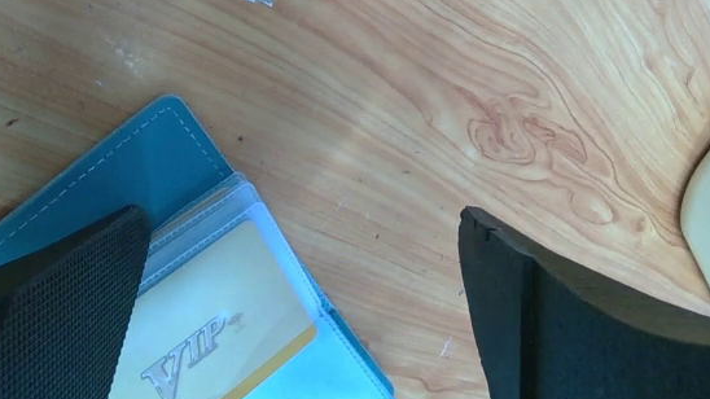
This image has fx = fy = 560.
> A vertical line starts at the photo's centre and slides sideways. To reach a side edge without ever crossing the blue card holder located at (156, 167), which way should it slide, left or right?
A: left
B: right
B: right
> Drag the yellow VIP credit card located at (220, 327) horizontally toward the nearest side edge of the frame. Which of its sides is at the front, right or left?
A: left
B: right
A: left
